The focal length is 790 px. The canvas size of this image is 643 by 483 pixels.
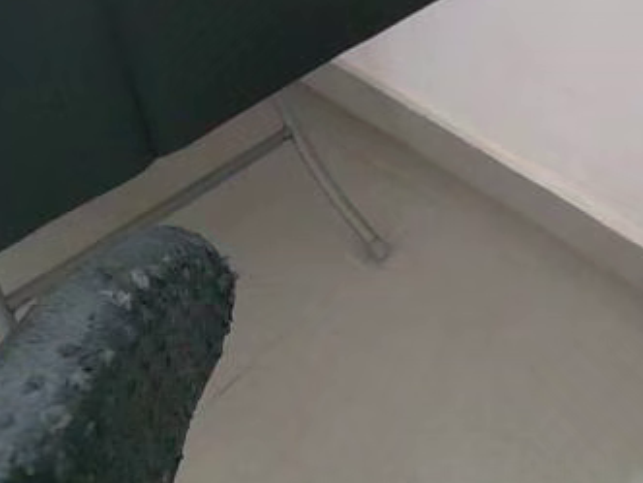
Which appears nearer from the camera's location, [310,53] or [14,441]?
[14,441]

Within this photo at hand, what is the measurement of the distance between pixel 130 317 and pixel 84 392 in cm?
1.2

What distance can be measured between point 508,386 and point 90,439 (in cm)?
87.0

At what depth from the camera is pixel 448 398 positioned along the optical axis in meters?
0.88

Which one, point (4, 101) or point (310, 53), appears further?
point (310, 53)

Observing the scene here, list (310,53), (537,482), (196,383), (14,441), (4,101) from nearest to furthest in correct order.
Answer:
(14,441), (196,383), (4,101), (310,53), (537,482)

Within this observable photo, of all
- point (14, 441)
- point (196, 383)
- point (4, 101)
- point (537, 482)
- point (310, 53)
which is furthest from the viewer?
point (537, 482)

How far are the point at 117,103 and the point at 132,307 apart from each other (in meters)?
0.17

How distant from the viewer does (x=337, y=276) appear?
97.3 centimetres

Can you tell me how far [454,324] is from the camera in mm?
938

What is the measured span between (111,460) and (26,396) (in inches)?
0.40

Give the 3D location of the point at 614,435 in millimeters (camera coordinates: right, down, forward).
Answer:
(326, 216, 864)

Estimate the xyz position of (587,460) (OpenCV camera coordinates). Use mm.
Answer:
(290, 238, 851)

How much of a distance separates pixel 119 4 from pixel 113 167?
50mm

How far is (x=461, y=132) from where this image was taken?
3.373 ft

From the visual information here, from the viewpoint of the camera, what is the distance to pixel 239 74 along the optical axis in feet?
0.88

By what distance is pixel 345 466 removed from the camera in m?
0.85

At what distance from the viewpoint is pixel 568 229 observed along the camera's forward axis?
0.99 metres

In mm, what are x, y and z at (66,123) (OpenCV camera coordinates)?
(-71, -33, 228)

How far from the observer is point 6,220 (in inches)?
9.05

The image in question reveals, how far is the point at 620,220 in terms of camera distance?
3.065ft

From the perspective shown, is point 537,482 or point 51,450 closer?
point 51,450
